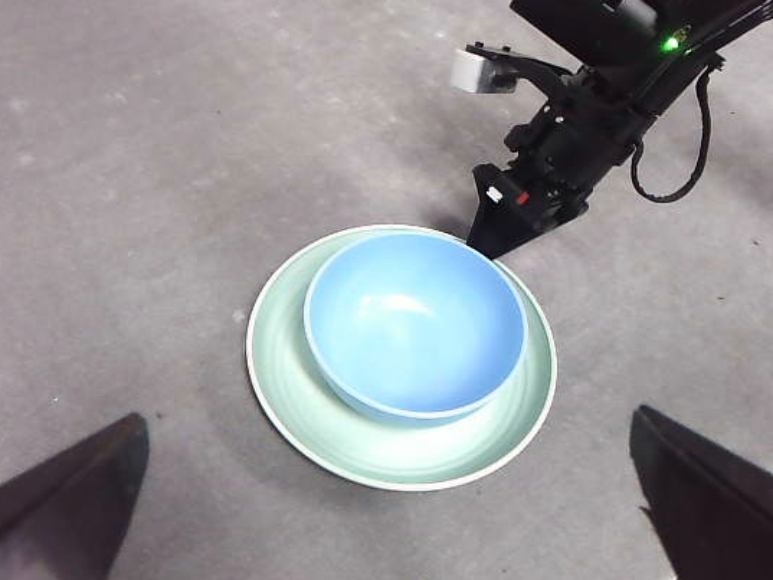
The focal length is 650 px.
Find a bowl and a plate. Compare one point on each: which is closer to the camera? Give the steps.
Bowl: at (418, 328), depth ≈ 44.9 cm
Plate: at (376, 454), depth ≈ 39.6 cm
Depths: 39.6 < 44.9
Closer to the camera: plate
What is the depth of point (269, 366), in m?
0.415
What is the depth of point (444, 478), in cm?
38.4
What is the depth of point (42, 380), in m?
0.404
